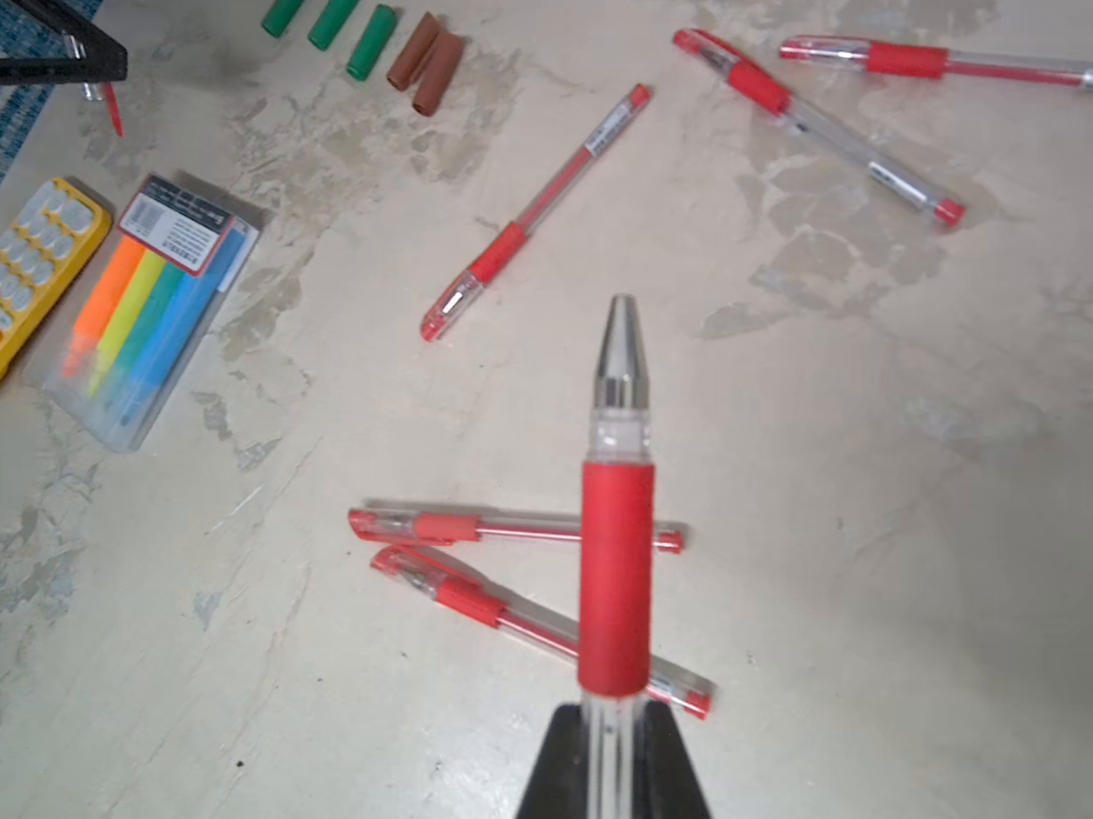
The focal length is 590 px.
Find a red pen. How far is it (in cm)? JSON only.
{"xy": [477, 275], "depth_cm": 27.7}
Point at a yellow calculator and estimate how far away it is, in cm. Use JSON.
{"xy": [43, 249], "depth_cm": 39.0}
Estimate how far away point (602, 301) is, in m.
0.26
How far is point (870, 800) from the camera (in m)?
0.19
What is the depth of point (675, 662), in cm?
21.5
